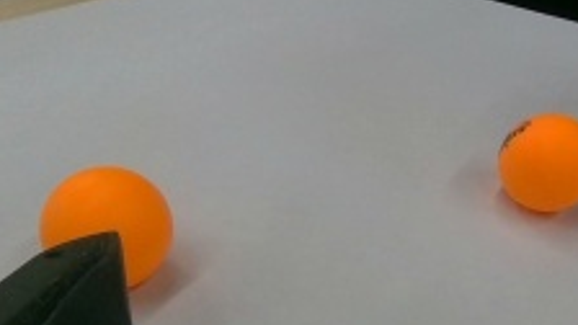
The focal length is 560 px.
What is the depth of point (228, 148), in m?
0.260
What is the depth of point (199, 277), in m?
0.195
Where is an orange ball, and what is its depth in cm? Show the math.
Position in the image: (104, 199)
Edges: (51, 190), (168, 247)
Size in pixels = sqrt((168 - 51)^2 + (247 - 190)^2) = 130 px
True size ≈ 3.8 cm
Depth = focal length * true size / size in pixels = 560 * 3.8 / 130 = 16.4 cm
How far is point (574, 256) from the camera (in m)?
0.218
